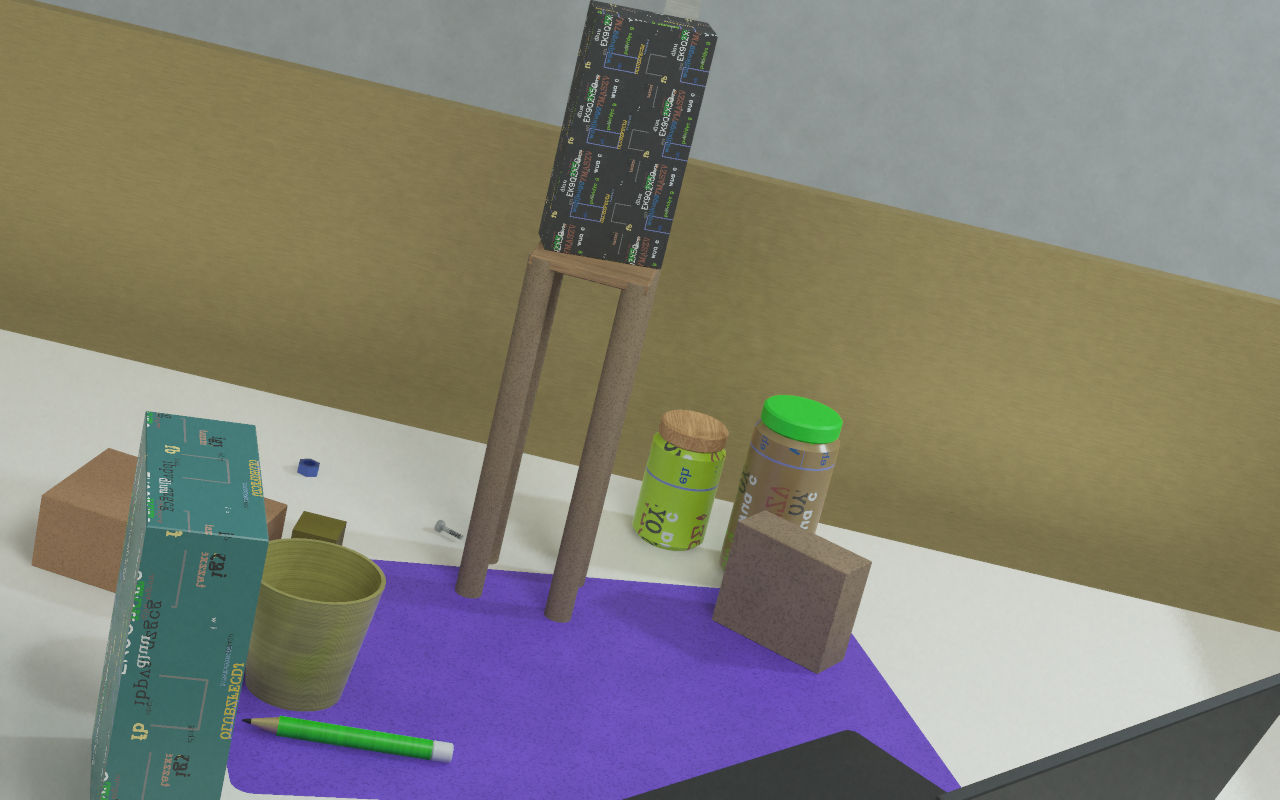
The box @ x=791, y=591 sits 1.7 meters from the camera.
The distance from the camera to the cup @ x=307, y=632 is 1.4 meters.
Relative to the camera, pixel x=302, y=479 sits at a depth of 1.8 meters.
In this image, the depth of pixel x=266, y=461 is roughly 1.8 meters.
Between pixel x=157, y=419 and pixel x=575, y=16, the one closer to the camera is pixel x=157, y=419.
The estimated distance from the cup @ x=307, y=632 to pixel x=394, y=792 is 0.1 meters.
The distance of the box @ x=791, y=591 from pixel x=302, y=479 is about 0.4 meters.
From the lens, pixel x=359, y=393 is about 2.1 meters away.
